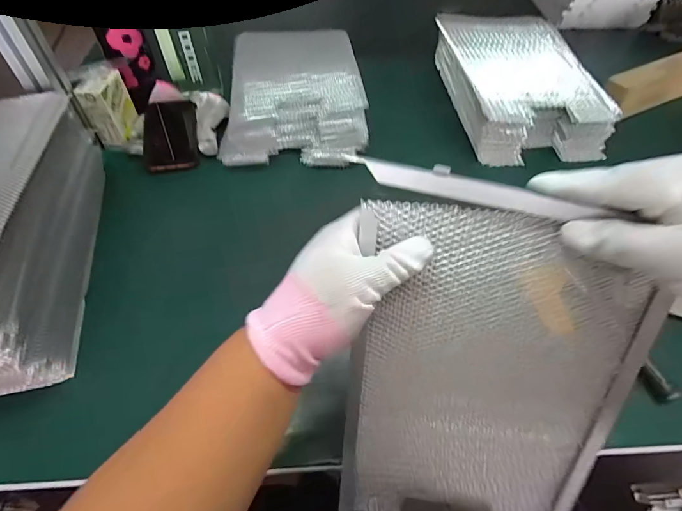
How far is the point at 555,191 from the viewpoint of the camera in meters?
0.235

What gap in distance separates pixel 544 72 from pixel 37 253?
76.5 cm

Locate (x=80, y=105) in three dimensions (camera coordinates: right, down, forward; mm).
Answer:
(-387, -223, 587)

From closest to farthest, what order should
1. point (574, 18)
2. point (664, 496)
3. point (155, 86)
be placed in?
point (664, 496) → point (155, 86) → point (574, 18)

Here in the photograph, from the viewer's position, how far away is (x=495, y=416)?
329mm

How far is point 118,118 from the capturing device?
2.013ft

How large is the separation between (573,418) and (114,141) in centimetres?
70.5

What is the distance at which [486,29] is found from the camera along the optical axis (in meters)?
0.740

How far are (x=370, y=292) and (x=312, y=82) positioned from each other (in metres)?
0.487

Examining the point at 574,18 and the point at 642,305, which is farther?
the point at 574,18

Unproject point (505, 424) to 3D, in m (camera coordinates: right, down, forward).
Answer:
(0.138, 0.141, 0.331)

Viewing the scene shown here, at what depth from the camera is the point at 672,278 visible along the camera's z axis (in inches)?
8.07

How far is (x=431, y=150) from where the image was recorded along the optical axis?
3.947ft

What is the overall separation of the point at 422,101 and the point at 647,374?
980mm

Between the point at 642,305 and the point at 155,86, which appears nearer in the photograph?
the point at 642,305

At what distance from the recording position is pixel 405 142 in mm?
1207

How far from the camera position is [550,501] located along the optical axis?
35.8cm

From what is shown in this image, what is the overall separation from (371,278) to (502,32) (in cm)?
71.8

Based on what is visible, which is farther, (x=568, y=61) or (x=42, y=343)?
(x=568, y=61)

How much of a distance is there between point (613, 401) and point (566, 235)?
0.493 feet

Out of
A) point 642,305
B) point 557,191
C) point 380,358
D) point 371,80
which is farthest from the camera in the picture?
point 371,80

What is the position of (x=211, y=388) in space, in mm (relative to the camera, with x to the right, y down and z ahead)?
(-83, 86, 255)

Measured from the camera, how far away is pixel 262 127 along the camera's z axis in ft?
1.929
